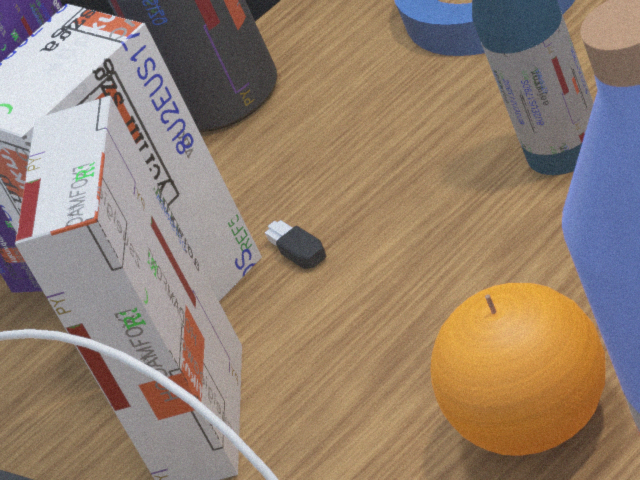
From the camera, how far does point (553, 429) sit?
0.99 meters

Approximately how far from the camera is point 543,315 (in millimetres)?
992

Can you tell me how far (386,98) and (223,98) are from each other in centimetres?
10.0

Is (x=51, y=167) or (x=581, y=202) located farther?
(x=51, y=167)

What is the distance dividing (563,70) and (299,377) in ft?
0.70

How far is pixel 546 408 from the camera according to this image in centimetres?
98.5

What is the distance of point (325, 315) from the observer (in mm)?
1160

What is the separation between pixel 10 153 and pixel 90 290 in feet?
0.40

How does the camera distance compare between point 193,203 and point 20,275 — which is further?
point 20,275

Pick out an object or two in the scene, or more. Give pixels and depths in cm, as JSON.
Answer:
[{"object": "box", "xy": [130, 289], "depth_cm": 101.2}]

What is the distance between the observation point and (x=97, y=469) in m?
1.13

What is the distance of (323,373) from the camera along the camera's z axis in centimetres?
112.6

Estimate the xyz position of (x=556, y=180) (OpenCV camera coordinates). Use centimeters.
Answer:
(12.8, -3.2, 117.6)

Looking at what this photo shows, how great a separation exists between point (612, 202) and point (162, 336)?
13.63 inches

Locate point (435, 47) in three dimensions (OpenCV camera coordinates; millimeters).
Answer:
(69, -115, 1302)

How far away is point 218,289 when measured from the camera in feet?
3.93

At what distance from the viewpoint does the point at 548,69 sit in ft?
3.73

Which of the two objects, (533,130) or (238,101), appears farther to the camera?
(238,101)
